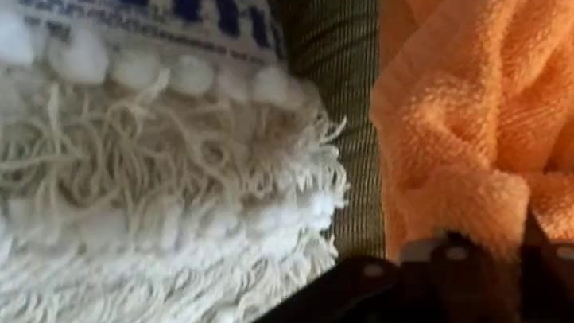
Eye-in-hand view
<question>Check if point (86, 118) is closer to camera than point (506, 74). Answer yes or no.</question>
<answer>No.</answer>
<question>Estimate the real-world distance between point (100, 51) and point (86, 118).</question>
<answer>0.025 m.</answer>
<question>Tell me which of point (221, 159) and point (100, 51) is more distant from the lens.</question>
<answer>Point (221, 159).</answer>
<question>Where along the depth axis is point (157, 301), counting from the camera?</question>
<answer>0.253 m.</answer>
<question>Find the distance between point (221, 159) and point (506, 74).</question>
<answer>0.149 m.</answer>
<question>Quick one: depth of point (67, 169)?</question>
<answer>0.214 m.</answer>
